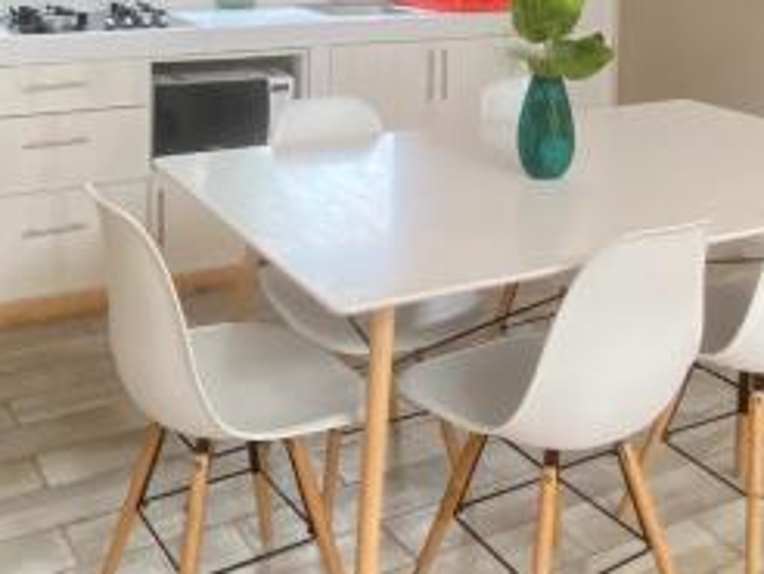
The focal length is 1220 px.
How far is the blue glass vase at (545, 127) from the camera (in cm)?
253.7
